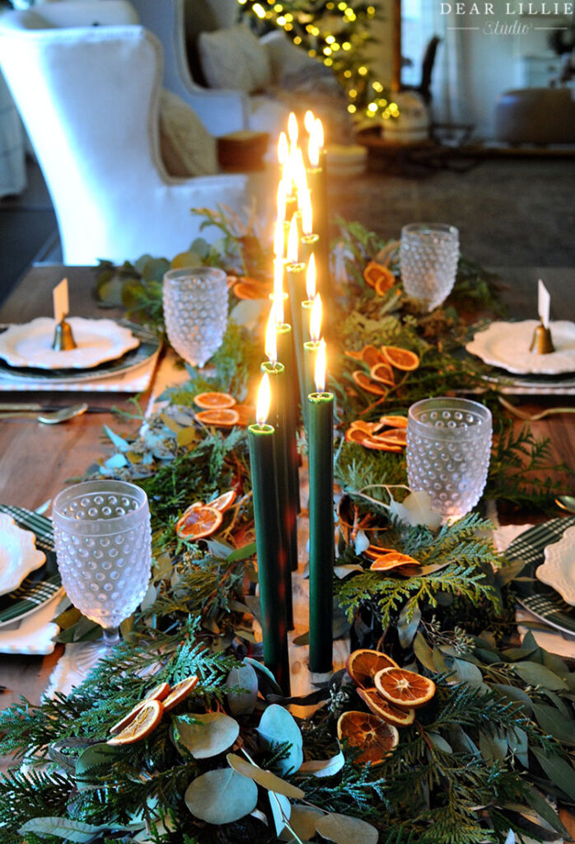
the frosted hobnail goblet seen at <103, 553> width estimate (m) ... 0.090
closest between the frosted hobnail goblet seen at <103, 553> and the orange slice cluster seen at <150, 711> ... orange slice cluster
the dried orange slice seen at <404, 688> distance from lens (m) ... 1.169
